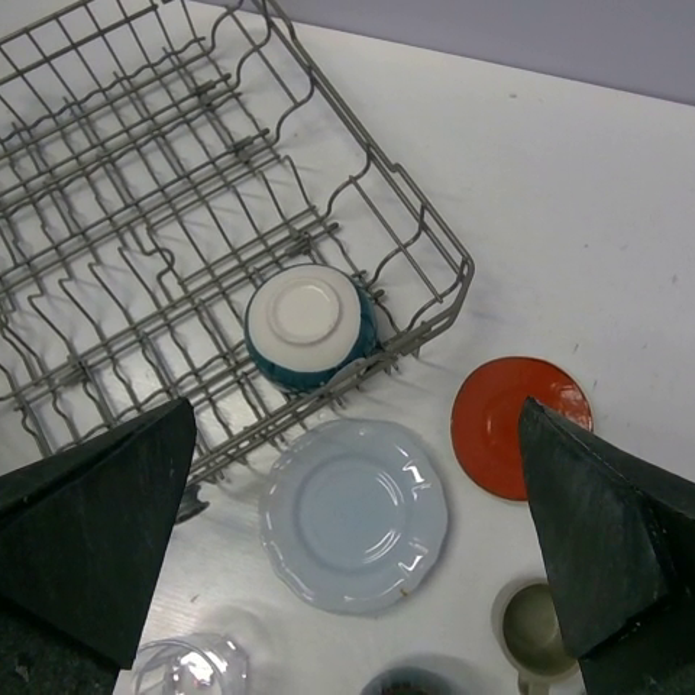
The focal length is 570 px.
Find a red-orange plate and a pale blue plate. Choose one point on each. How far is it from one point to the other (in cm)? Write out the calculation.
Red-orange plate: pixel (495, 390), depth ~ 48.7 cm
Pale blue plate: pixel (354, 521), depth ~ 46.1 cm
Difference in the image plane ~ 16.0 cm
Depth difference = 48.7 - 46.1 = 2.6 cm
Total distance = sqrt(difference in the image plane**2 + depth difference**2) = sqrt(16.0**2 + 2.6**2) = 16.2 cm
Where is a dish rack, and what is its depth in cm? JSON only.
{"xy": [119, 165], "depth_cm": 58.0}
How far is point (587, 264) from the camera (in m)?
0.540
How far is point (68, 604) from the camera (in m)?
0.090
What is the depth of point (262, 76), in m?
0.614
